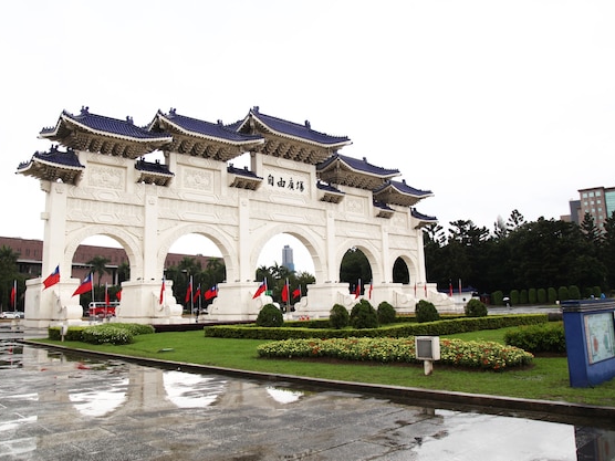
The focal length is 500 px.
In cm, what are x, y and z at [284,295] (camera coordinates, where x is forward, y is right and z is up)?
(3727, -170, -489)

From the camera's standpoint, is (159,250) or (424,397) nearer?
(424,397)

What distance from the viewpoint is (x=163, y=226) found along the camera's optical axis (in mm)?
25975

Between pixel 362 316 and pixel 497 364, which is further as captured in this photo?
pixel 362 316

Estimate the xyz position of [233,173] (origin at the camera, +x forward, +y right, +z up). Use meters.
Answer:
(28.65, -4.23, 3.31)

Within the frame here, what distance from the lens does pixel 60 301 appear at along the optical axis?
22.9 meters

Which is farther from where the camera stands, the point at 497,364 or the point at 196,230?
the point at 196,230

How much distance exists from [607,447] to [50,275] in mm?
22839

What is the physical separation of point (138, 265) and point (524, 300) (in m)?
40.3

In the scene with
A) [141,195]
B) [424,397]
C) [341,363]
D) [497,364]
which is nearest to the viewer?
[424,397]

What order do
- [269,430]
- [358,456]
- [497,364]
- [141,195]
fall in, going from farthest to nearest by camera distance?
1. [141,195]
2. [497,364]
3. [269,430]
4. [358,456]

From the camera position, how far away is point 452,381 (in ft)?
25.0

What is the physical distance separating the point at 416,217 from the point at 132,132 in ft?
80.3

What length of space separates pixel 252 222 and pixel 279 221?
2010 mm

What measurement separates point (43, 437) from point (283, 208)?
1027 inches

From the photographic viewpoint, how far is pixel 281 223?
30.8 m

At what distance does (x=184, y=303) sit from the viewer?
7135 cm

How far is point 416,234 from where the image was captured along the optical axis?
40.9 m

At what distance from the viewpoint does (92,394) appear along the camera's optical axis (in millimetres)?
7808

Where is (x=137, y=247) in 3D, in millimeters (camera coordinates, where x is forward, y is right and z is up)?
(25109, -8544, -834)

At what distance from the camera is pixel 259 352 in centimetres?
1170

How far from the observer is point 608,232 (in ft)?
188

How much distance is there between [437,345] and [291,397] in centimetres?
260
